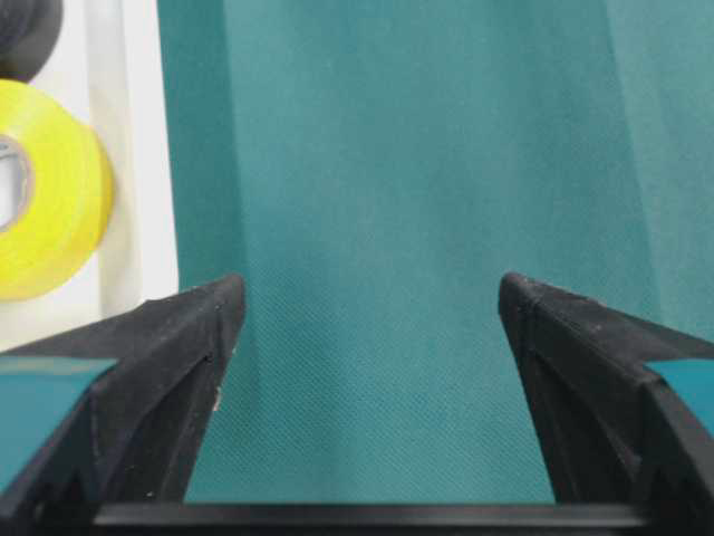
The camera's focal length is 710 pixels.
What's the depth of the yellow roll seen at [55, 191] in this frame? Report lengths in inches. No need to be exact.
That's 9 inches.
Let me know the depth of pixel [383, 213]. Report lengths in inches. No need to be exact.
It's roughly 10 inches from the lens.
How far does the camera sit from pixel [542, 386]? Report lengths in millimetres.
137 millimetres or so.
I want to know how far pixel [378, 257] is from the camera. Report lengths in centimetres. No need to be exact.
Around 24 centimetres.
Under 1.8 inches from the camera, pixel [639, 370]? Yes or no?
No
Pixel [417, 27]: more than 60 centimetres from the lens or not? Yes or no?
No
